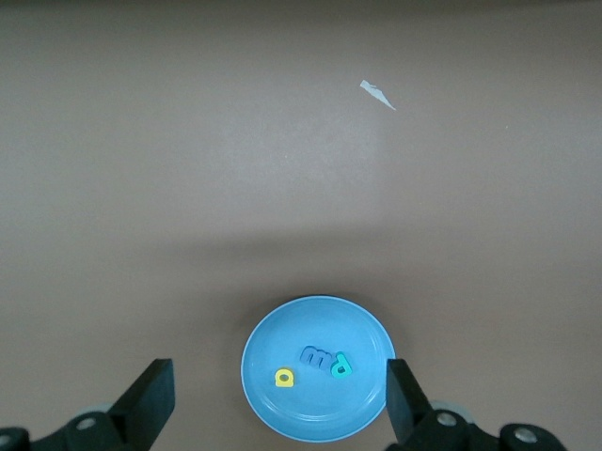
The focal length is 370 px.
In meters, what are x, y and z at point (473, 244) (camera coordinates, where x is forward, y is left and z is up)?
(0.476, -0.223, -0.020)

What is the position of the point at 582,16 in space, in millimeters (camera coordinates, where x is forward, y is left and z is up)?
(449, -345, 264)

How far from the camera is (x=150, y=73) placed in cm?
44.2

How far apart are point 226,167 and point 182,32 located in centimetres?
17.0

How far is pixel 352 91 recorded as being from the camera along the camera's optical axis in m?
0.452

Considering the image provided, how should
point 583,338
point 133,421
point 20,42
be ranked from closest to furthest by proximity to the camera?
point 133,421, point 20,42, point 583,338

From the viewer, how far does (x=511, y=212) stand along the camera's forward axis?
18.63 inches

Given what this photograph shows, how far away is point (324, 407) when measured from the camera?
48.6 cm

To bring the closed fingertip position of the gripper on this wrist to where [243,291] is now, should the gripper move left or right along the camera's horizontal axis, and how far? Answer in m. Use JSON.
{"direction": "left", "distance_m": 0.069}

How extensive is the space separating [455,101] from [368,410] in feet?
1.360

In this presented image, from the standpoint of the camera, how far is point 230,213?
46.3 cm

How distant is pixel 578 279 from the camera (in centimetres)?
48.5

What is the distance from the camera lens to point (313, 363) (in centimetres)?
47.5

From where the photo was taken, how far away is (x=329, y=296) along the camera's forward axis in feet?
1.488

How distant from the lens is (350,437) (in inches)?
19.64

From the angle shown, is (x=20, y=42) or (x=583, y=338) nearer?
(x=20, y=42)

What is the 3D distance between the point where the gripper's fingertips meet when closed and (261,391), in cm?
34.7

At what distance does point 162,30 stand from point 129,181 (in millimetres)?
188

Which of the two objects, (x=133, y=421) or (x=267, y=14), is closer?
(x=133, y=421)

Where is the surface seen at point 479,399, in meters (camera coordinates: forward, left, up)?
(0.498, -0.242, -0.235)

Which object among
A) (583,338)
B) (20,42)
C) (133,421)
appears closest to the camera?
(133,421)

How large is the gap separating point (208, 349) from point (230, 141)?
272 mm

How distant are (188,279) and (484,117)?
16.98 inches

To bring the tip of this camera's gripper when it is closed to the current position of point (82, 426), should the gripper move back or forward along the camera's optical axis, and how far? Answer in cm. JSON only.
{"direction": "back", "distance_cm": 6.2}

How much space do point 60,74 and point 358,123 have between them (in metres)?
0.369

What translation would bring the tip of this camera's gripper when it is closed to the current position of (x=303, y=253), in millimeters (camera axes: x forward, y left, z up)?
(307, -10, 32)
